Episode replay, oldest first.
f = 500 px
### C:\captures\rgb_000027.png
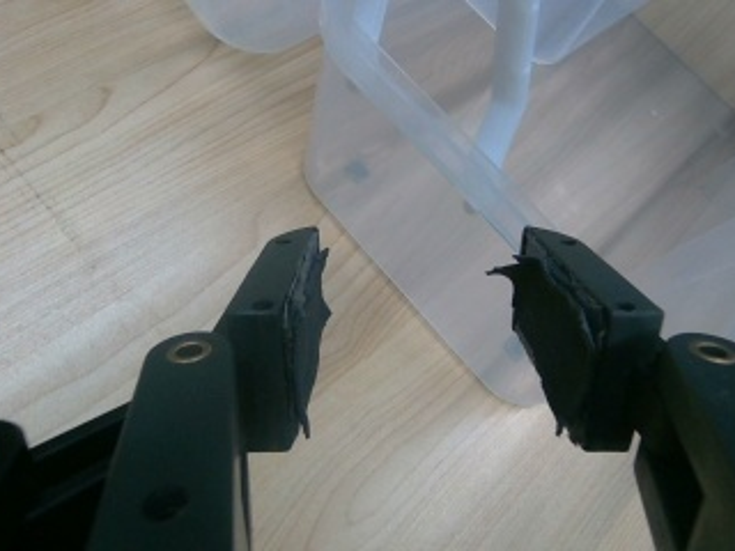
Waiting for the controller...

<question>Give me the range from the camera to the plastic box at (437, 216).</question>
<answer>193 mm.</answer>
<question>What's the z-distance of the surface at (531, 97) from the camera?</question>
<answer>312 mm.</answer>
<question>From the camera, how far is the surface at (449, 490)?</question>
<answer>212 mm.</answer>
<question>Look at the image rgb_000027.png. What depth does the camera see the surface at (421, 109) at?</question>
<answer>151 mm.</answer>
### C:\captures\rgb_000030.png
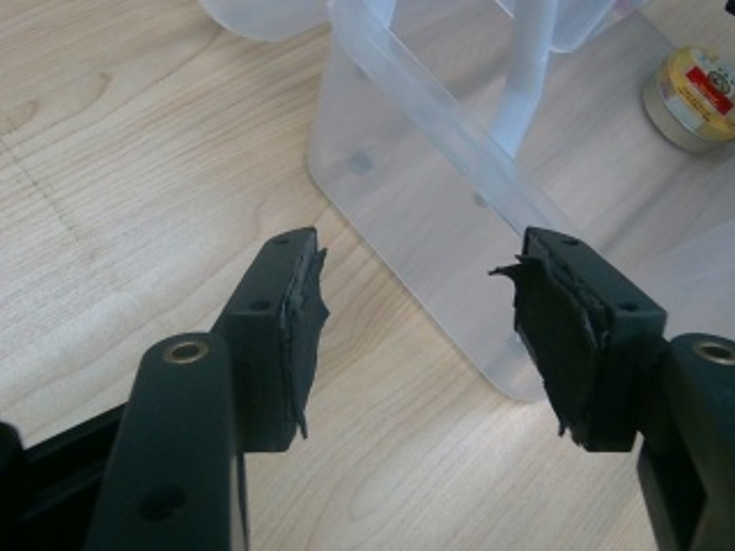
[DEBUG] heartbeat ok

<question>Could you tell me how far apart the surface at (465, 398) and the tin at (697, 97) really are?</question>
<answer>249 mm.</answer>
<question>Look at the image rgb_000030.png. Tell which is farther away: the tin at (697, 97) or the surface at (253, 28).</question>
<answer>The tin at (697, 97).</answer>
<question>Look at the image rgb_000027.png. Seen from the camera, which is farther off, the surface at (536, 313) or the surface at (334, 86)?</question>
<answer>The surface at (334, 86).</answer>
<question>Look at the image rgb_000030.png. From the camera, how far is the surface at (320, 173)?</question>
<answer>235 mm.</answer>
